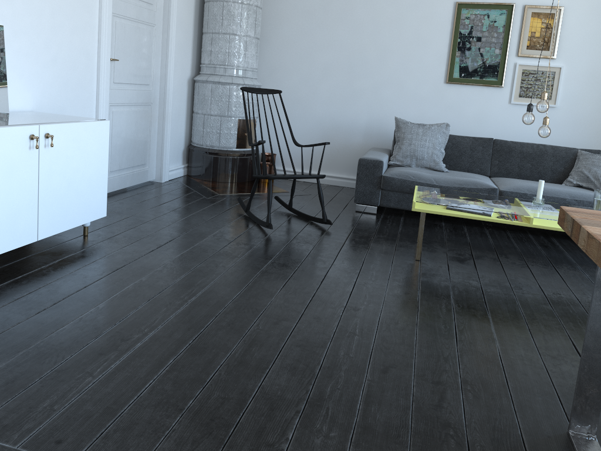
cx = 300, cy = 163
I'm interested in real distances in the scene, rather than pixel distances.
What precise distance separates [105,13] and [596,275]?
143 inches

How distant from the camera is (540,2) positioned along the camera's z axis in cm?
504

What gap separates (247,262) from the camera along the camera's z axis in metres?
3.02

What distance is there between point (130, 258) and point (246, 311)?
91cm

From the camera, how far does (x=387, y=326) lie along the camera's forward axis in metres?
2.35

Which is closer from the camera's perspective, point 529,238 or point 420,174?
point 529,238

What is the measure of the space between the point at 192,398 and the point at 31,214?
1496mm

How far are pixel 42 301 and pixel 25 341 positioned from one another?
36cm

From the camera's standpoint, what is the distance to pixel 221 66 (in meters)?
5.24

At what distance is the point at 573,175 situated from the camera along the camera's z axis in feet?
15.2

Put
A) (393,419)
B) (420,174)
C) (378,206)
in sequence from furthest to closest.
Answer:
(378,206) > (420,174) > (393,419)

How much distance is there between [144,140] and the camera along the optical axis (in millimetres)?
4797

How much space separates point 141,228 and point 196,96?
87.0 inches

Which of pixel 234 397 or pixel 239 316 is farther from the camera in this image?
pixel 239 316

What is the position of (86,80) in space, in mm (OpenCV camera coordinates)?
(-1578, -617, 3812)

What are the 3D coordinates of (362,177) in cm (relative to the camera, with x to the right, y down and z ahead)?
(54, 12, 450)

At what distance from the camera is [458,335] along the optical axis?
7.60ft

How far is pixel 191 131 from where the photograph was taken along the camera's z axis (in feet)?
18.5

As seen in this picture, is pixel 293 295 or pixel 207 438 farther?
pixel 293 295

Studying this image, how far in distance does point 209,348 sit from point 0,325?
845 mm

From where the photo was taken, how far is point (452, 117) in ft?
17.6

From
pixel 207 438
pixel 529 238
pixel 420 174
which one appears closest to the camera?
pixel 207 438

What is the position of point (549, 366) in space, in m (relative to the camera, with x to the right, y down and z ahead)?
(1.02, 0.83, 2.13)
